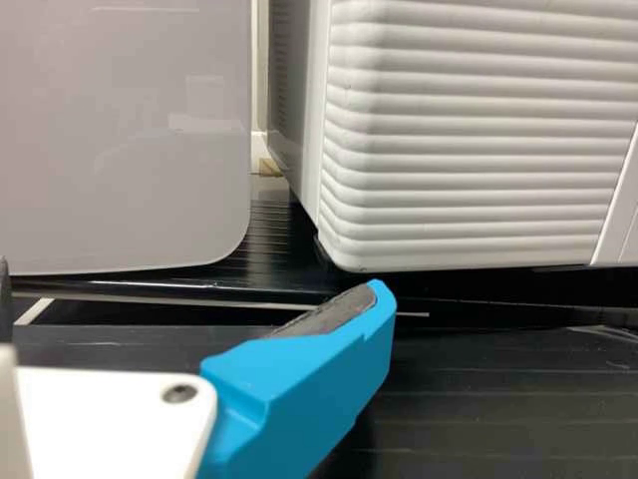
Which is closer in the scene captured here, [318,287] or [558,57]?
[558,57]

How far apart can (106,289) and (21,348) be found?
0.194 ft

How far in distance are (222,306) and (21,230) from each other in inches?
4.82

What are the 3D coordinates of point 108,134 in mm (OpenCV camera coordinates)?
(-112, -56, 240)

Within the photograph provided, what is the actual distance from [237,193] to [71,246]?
0.335 feet

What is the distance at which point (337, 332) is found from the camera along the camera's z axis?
10.7 cm

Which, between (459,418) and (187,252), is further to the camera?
(187,252)

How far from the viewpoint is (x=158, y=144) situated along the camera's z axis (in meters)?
0.246

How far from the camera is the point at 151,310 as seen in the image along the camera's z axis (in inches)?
11.69

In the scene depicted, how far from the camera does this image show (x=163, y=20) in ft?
0.724

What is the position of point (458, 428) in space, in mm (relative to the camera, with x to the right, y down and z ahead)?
(61, 83, 198)

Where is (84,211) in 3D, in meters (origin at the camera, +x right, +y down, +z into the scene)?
(-0.133, -0.016, 0.257)

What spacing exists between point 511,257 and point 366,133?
0.380 feet

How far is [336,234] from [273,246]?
10.9cm

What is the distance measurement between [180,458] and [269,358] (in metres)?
0.032

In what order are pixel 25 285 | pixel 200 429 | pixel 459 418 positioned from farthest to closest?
pixel 25 285 → pixel 459 418 → pixel 200 429

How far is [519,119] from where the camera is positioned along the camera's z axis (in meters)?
0.222

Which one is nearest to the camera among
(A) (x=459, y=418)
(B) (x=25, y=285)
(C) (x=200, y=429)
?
(C) (x=200, y=429)

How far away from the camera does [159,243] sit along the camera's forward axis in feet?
0.899

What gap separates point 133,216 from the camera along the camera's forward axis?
263mm

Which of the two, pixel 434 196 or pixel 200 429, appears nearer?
pixel 200 429

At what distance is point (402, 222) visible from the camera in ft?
0.780

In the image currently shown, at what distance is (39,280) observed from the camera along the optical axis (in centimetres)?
27.6
